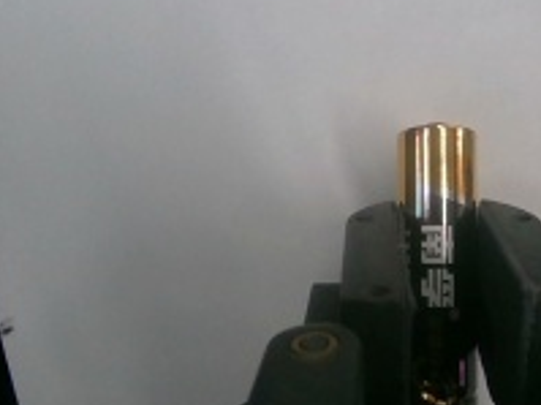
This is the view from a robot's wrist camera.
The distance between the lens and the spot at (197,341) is 0.133m.
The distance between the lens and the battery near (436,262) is 0.089m.
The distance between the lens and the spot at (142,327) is 0.136m.
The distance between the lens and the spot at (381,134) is 0.133m.
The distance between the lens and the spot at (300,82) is 0.139m.
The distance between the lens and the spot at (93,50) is 0.151m.
